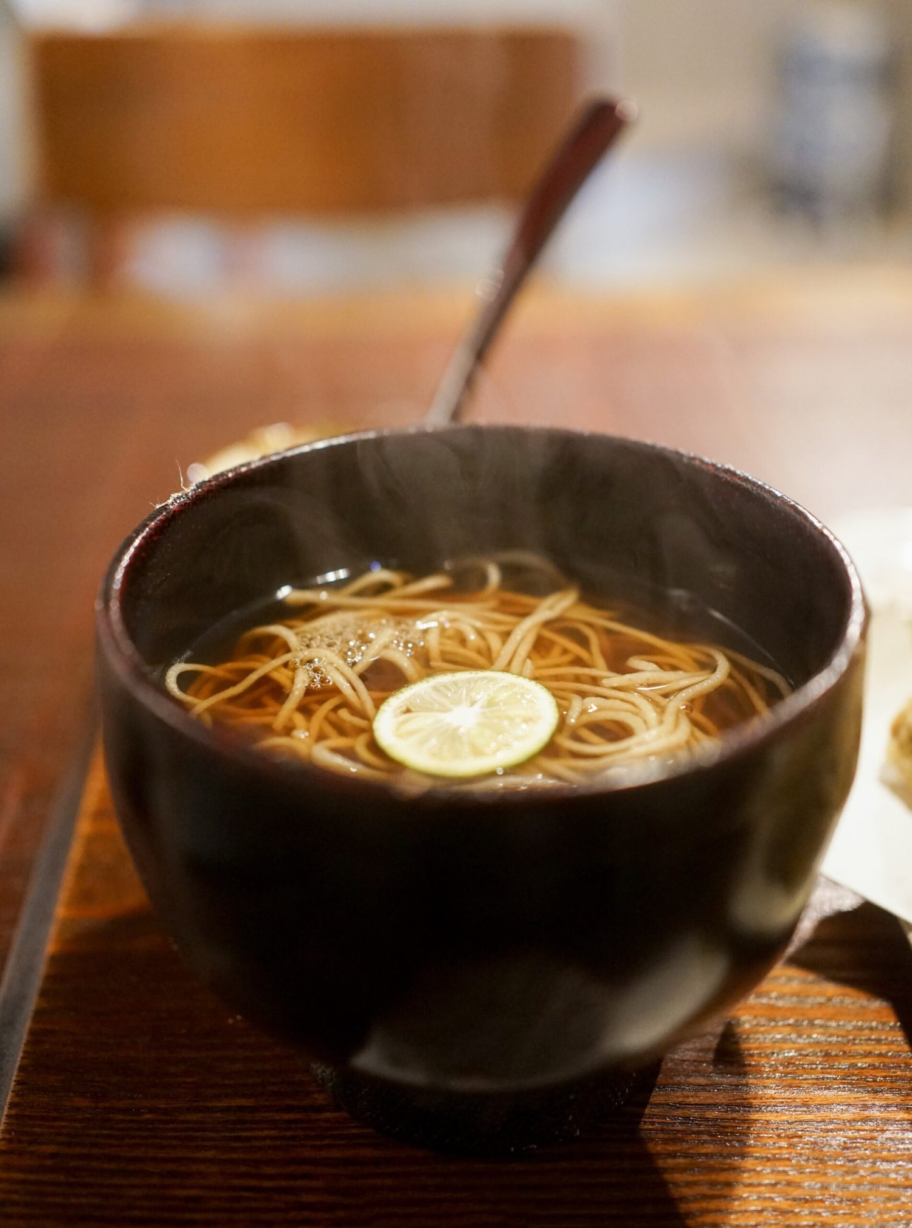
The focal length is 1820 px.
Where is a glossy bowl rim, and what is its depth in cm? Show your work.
Position in the image: (519, 797)
Edge pixels: (96, 631), (857, 650)
Apparent size = √((857 - 96)² + (650 - 631)²) = 761 px
Actual size ≈ 14.5 cm
Depth = focal length × actual size / apparent size = 1820 × 14.5 / 761 = 34.7 cm
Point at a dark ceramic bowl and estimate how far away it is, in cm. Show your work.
Position in the image: (467, 870)
Edge pixels: (110, 777), (853, 753)
Apparent size = √((853 - 110)² + (777 - 753)²) = 743 px
Actual size ≈ 14.4 cm
Depth = focal length × actual size / apparent size = 1820 × 14.4 / 743 = 35.3 cm
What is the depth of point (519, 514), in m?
0.475
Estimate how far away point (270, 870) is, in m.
0.341
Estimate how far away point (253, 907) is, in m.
0.347
